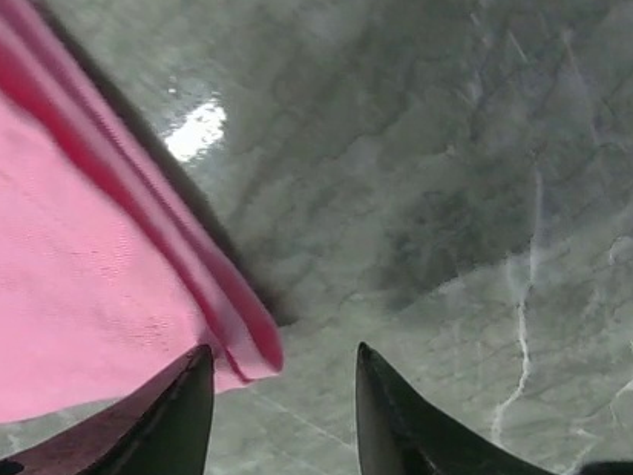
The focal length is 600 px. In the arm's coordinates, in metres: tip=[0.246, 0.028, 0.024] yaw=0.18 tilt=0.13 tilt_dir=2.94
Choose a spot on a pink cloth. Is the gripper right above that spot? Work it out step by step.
Pink cloth: pixel (6, 265)
Where the gripper would land: (290, 313)
Offset right in the image ≈ -0.071 m
Offset up in the image ≈ 0.015 m
Image right, in the arm's axes = (cos(yaw), sin(yaw)) = (cos(0.18), sin(0.18)) = (0.984, 0.179)
Image up, in the arm's axes = (-sin(yaw), cos(yaw)) = (-0.179, 0.984)
Move = offset right * image right + offset up * image up = -0.071 * (0.984, 0.179) + 0.015 * (-0.179, 0.984) = (-0.073, 0.002) m
Target = tip + move = (0.246, 0.028) + (-0.073, 0.002) = (0.173, 0.030) m
Length of the move = sqrt((-0.073)^2 + 0.002^2) = 0.073 m
Lined up (within 0.02 m)? 0.073 >= 0.02, so no
